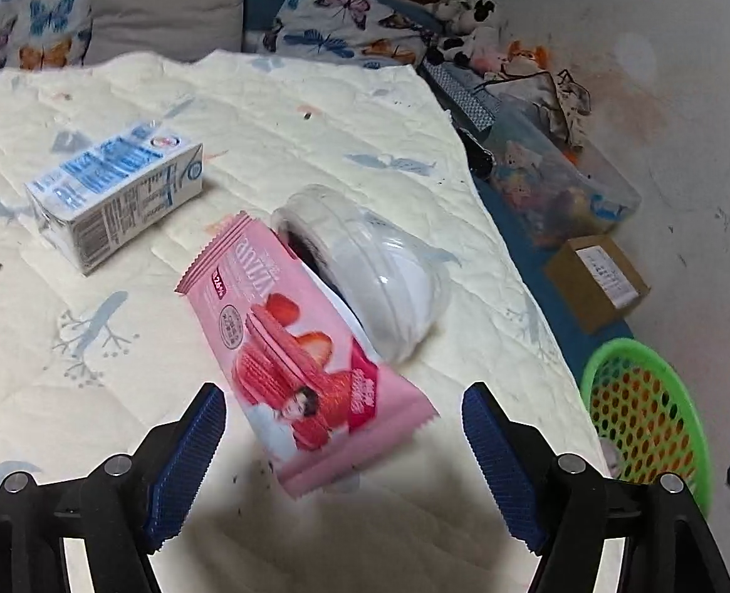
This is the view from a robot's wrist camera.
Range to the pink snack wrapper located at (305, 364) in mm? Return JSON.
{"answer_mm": 147}
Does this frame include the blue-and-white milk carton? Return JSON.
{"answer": true}
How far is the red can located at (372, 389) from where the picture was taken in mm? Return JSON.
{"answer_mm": null}
